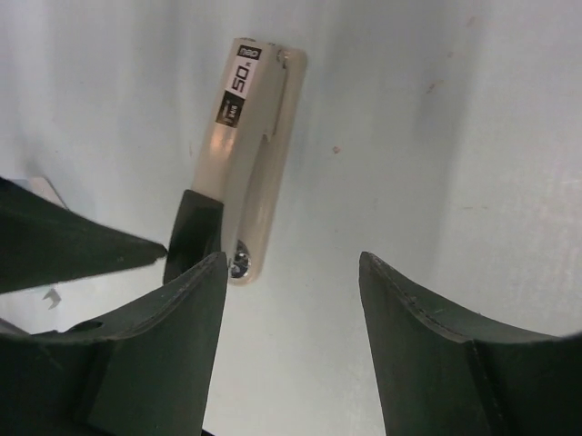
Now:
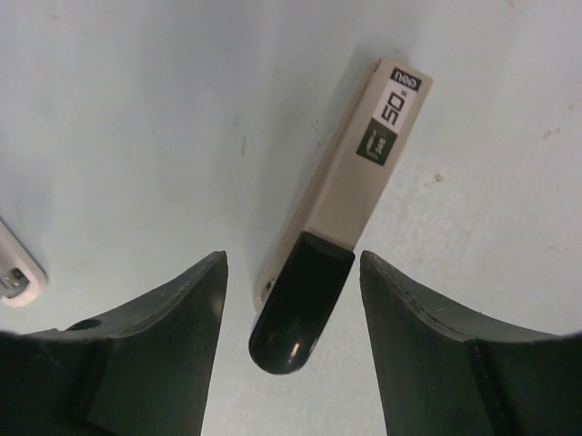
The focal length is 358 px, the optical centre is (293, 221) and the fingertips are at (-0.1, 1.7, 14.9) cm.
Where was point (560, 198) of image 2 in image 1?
[462, 152]
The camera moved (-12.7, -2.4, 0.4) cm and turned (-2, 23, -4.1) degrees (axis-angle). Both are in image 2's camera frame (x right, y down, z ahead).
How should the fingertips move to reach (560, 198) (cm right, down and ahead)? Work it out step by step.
Same point in image 1: (462, 152)
Lens distortion: small
Without the rotation = (462, 152) rotated by (2, -23, 4.1) degrees = (312, 153)
Parallax in x = 312 − 560 = -248 px
Pixels from centre = 312 − 293 = 19 px
Depth = (focal length × move right − pixels from centre × move ahead) ÷ parallax = (358 × (-12.7) − 19 × 0.4) ÷ (-248) = (-4546.6 − 7.6) ÷ (-248) = -4554.2 ÷ (-248) = 18.4 cm
Right of the camera ≈ 14.1 cm
Down from the camera ≈ -1.2 cm
From the fingertips = (right, down, depth) − fingertips = (14.1, -1.2, 18.4) − (-0.1, 1.7, 14.9) = (14.2, -2.9, 3.5) cm
Between the fingers? no
